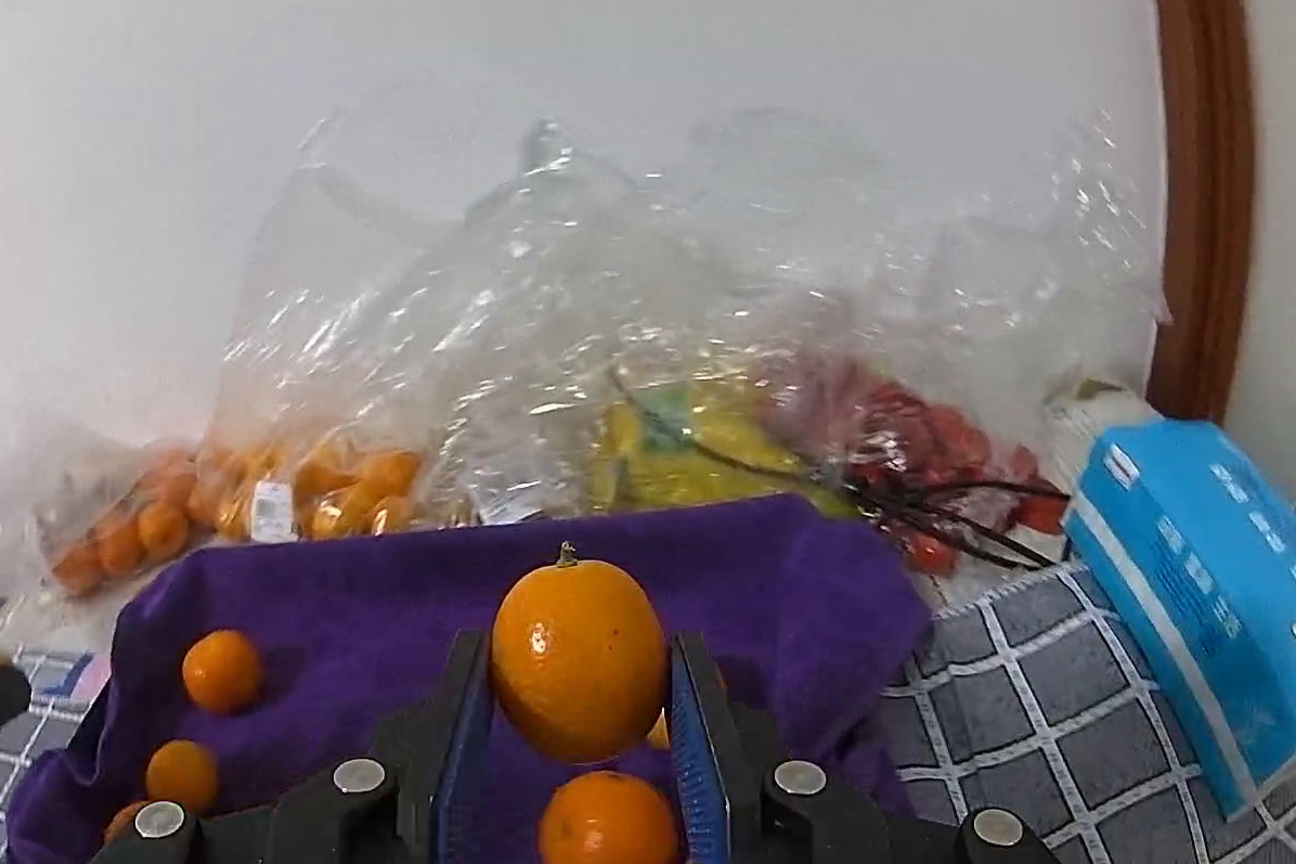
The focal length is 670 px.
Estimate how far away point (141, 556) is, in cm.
40.7
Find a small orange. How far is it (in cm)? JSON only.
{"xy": [220, 670], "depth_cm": 26.6}
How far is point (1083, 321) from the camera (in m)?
0.30
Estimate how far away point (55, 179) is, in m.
0.36
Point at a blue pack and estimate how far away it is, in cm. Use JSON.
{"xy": [1153, 479], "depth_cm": 18.1}
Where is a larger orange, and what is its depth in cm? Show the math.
Pixel: (575, 650)
Edges: (519, 580), (642, 740)
Size in pixels = sqrt((642 - 519)^2 + (740 - 580)^2) = 202 px
True size: about 3.4 cm
Depth = focal length * true size / size in pixels = 670 * 3.4 / 202 = 11.3 cm
